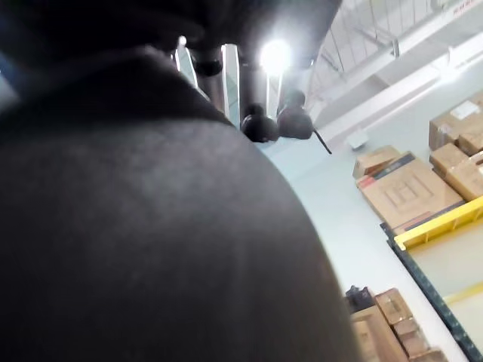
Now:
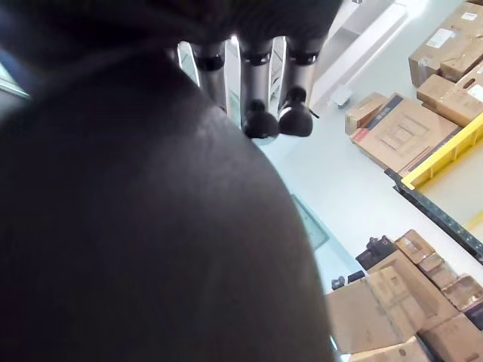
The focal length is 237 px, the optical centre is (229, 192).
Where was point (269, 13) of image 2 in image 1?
on the gripper
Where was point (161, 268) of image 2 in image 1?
on the gripper
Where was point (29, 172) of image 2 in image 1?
out of view
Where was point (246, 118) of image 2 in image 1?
on the gripper
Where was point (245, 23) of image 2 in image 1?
on the gripper
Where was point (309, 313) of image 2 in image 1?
on the gripper
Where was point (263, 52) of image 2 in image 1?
on the gripper
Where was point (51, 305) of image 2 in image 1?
on the gripper
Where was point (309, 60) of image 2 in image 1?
on the gripper
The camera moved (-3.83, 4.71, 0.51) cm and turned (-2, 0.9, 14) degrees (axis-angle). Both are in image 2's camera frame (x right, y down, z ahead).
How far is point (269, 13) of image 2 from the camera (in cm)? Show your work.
Match in image 1: it moves with the camera, so can't triangulate
Estimated depth ~ 6.3 cm
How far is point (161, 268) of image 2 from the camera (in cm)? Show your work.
Match in image 1: it moves with the camera, so can't triangulate
Estimated depth ~ 4.2 cm
